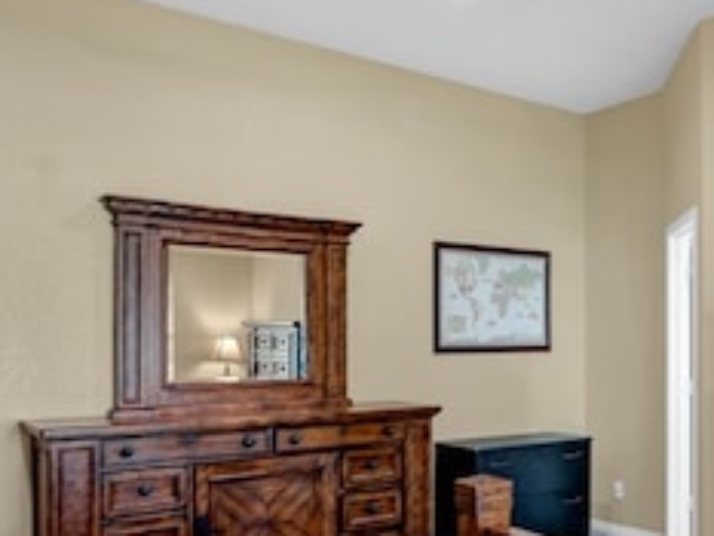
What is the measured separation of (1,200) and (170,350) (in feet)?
3.09

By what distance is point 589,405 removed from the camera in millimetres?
5656

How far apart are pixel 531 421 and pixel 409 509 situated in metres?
1.41

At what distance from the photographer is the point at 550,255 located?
5646mm

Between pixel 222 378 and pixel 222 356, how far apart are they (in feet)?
0.35

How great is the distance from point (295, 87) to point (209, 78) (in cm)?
45

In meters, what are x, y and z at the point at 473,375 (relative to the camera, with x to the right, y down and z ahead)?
(0.75, 0.68, 5.34)

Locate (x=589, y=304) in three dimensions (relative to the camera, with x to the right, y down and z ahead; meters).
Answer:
(1.63, 0.25, 5.71)

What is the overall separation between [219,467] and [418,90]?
2.52 m

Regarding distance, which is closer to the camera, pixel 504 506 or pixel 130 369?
pixel 504 506

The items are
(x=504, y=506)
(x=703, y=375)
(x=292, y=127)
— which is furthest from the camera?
(x=292, y=127)

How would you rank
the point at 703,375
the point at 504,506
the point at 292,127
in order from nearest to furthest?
1. the point at 504,506
2. the point at 703,375
3. the point at 292,127

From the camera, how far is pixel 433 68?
5215 mm

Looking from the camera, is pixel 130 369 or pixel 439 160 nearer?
pixel 130 369

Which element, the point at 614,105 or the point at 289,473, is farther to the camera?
the point at 614,105

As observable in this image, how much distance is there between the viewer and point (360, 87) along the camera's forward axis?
16.8 ft

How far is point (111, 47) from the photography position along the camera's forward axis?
4.57 m

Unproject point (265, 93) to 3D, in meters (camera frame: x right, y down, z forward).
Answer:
(-0.41, -0.91, 4.87)

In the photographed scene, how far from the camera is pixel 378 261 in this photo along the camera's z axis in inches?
200

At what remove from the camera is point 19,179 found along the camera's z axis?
14.3ft

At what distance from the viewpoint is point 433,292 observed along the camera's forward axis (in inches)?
205

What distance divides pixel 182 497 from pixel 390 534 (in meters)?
1.04

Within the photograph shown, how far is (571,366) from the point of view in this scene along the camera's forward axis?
567cm
